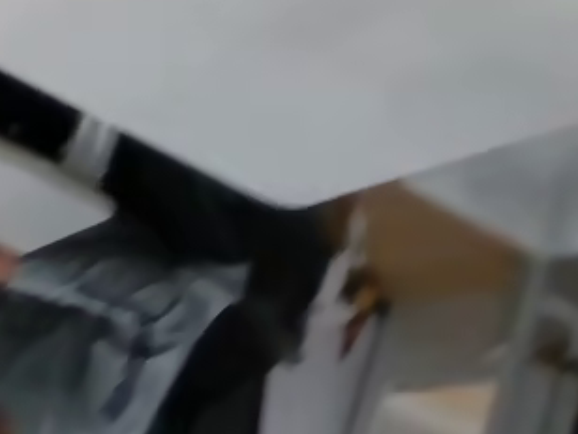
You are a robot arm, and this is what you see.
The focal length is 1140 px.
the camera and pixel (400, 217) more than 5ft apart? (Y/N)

Y

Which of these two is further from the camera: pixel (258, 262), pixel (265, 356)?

pixel (265, 356)

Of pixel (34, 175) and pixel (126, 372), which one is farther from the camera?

pixel (126, 372)

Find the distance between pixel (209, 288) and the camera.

about 6.4ft

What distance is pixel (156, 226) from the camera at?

about 6.0ft

